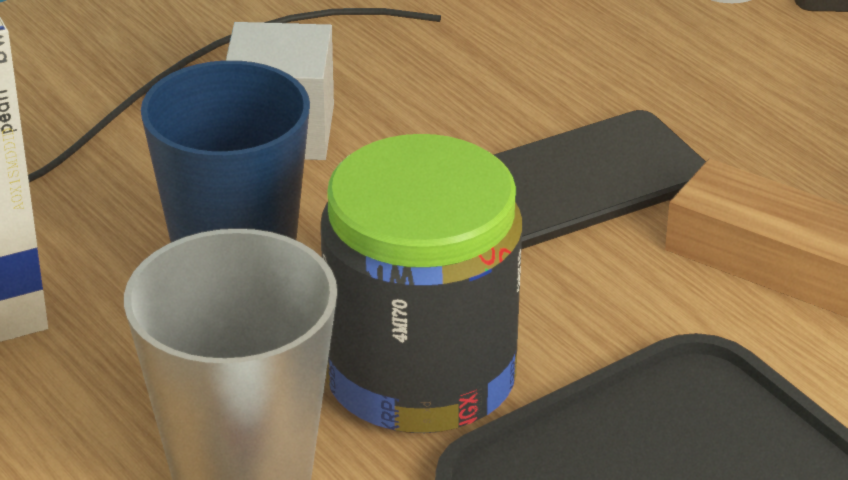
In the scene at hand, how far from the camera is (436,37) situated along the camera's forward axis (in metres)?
1.23

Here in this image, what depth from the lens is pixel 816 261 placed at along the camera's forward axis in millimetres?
1026

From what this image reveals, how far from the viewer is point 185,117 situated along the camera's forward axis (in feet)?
3.36

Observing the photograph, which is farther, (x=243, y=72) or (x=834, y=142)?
(x=834, y=142)

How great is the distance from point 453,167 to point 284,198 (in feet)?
0.31

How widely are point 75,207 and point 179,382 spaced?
0.26 meters

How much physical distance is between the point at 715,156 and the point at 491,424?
10.00 inches

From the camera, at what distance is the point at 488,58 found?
1216 mm

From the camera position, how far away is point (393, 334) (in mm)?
928

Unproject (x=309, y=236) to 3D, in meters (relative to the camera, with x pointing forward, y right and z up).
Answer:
(1.084, -0.058, 0.002)

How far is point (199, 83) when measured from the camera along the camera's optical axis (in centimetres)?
102.2

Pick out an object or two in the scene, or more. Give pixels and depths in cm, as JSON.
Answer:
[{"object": "cup", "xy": [228, 122], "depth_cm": 103.6}]

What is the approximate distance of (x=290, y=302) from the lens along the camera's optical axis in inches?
36.51

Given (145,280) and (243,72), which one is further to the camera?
(243,72)

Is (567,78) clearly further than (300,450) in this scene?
Yes

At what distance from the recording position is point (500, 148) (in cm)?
114.6

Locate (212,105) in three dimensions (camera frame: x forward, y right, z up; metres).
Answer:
(1.030, -0.101, 0.065)

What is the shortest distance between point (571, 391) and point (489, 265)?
0.09 m
